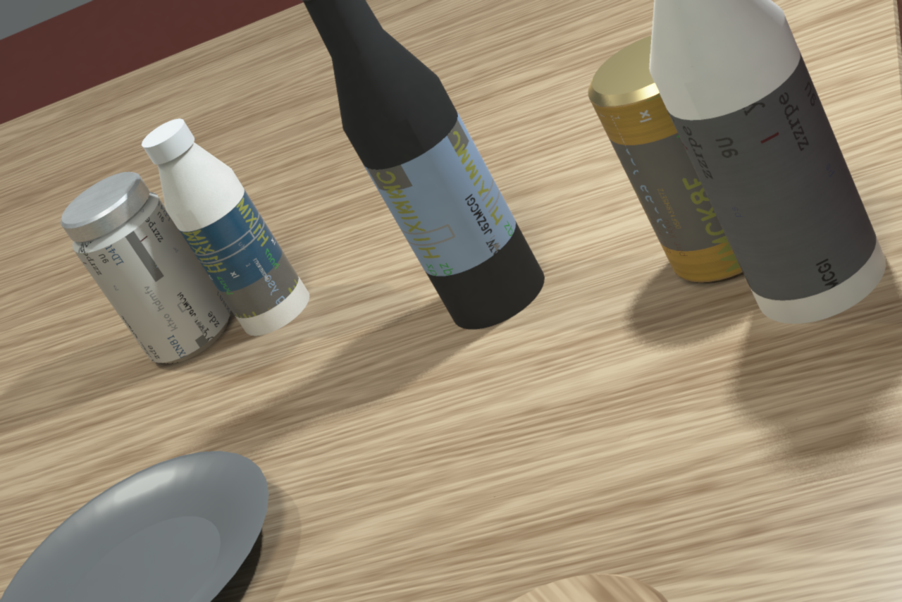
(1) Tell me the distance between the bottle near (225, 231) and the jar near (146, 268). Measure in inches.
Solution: 2.4
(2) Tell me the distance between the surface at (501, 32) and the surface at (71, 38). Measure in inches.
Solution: 173.4
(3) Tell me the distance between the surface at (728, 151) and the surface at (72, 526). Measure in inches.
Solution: 17.4
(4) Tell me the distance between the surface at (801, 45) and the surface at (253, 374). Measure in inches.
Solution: 15.9
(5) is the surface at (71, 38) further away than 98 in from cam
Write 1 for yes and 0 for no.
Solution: 1
